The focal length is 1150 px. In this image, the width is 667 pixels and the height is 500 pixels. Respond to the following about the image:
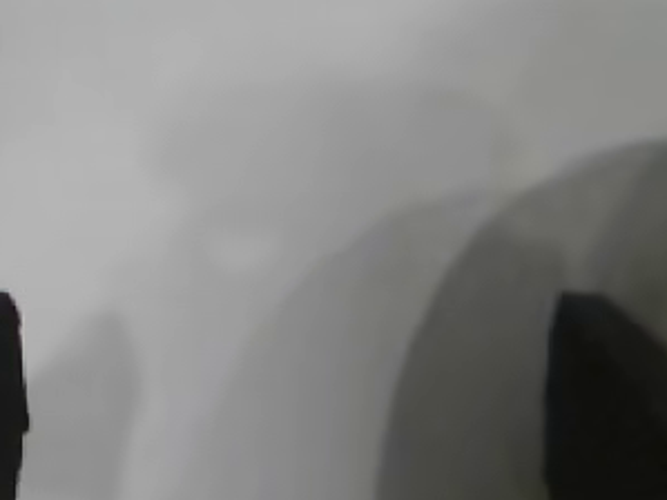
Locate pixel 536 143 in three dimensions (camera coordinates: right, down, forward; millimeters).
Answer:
(60, -31, 340)

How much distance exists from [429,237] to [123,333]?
90 millimetres

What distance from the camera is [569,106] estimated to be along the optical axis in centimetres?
34.9

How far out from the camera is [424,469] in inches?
11.93

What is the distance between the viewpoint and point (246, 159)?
11.74 inches

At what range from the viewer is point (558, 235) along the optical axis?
337 mm

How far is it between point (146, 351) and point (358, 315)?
0.058 meters

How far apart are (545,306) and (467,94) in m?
0.064

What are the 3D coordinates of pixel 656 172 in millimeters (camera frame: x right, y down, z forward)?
(99, -24, 358)

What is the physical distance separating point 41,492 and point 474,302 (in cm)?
12.5

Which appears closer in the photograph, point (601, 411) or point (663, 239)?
point (601, 411)

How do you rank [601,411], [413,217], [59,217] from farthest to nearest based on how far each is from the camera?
1. [413,217]
2. [59,217]
3. [601,411]

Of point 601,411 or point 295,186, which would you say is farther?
point 295,186

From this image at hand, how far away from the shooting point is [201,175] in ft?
0.958

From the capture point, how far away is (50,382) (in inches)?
10.46

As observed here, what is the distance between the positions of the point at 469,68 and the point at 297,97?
58 mm

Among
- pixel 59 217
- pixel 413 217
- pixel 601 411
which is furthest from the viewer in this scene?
pixel 413 217

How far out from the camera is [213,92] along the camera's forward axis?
29.8 cm

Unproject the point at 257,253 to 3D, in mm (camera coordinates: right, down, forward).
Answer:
(-19, 1, 294)

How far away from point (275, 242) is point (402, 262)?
0.122 feet

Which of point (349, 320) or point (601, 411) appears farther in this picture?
point (349, 320)

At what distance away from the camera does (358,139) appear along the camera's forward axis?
1.031ft

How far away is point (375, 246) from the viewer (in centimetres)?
31.0
